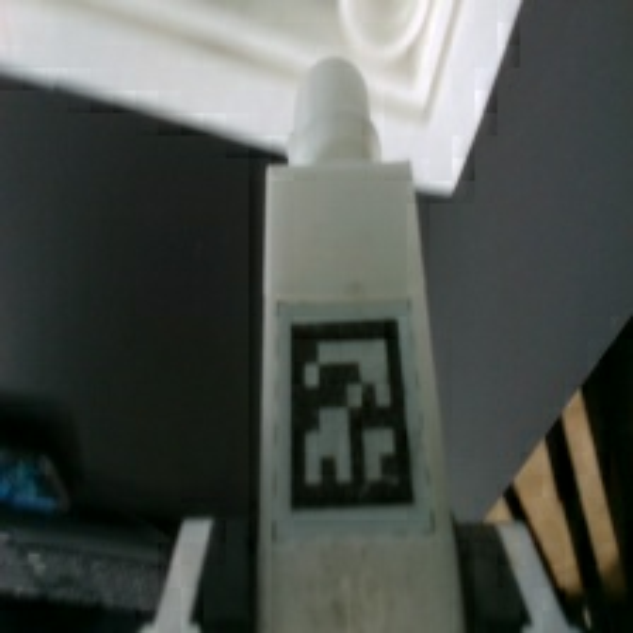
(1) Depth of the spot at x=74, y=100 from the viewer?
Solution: 22.1 centimetres.
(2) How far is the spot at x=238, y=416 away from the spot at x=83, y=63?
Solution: 20.5 centimetres.
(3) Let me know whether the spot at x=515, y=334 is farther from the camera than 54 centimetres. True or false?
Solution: False.
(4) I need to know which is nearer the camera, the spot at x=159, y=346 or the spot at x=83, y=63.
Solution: The spot at x=83, y=63.
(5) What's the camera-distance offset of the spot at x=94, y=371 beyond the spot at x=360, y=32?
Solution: 15.4 centimetres.
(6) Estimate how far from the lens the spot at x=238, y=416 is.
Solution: 35.4 centimetres.
